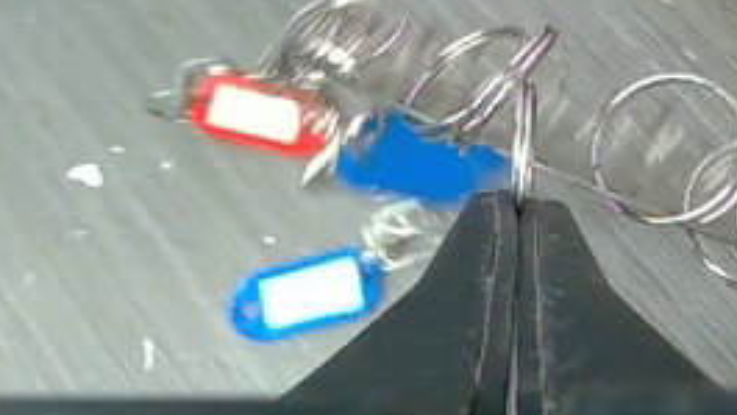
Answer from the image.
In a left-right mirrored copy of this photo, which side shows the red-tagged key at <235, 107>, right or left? right
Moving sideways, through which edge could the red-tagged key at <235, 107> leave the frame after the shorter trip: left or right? left
